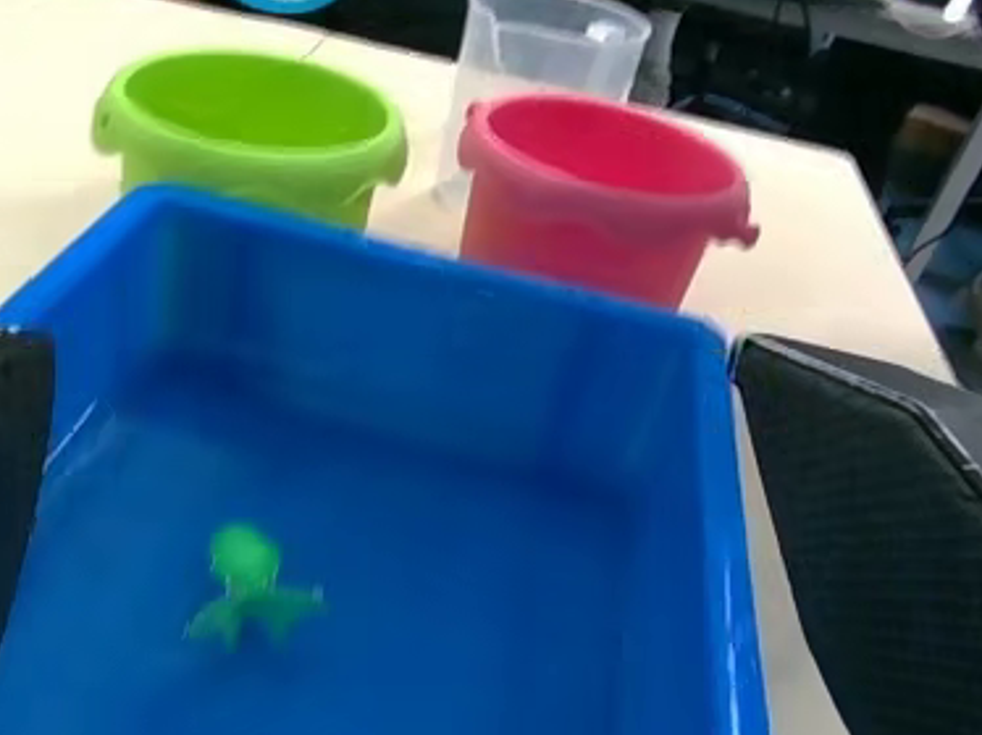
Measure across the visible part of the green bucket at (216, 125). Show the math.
True size ≈ 11.2 cm
Opposite edges: (99, 106), (404, 157)
Apparent size = √((404 - 99)² + (157 - 106)²) = 309 px
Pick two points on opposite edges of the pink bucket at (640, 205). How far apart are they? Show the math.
True size ≈ 11.7 cm
Opposite edges: (461, 161), (756, 234)
Apparent size = √((756 - 461)² + (234 - 161)²) = 304 px
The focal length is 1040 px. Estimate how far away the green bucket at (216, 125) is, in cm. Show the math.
Distance from the camera = focal length · true size / apparent size = 1040 · 11.2 / 309 = 37.7 cm
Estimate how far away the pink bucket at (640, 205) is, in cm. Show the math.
Distance from the camera = focal length · true size / apparent size = 1040 · 11.7 / 304 = 40.0 cm
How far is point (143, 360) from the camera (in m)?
0.353
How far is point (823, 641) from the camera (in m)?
0.082
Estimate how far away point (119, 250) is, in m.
0.328
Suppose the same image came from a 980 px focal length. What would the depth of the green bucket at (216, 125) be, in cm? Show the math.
Distance from the camera = focal length · true size / apparent size = 980 · 11.2 / 309 = 35.5 cm
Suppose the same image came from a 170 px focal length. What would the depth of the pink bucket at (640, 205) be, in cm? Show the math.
Distance from the camera = focal length · true size / apparent size = 170 · 11.7 / 304 = 6.5 cm
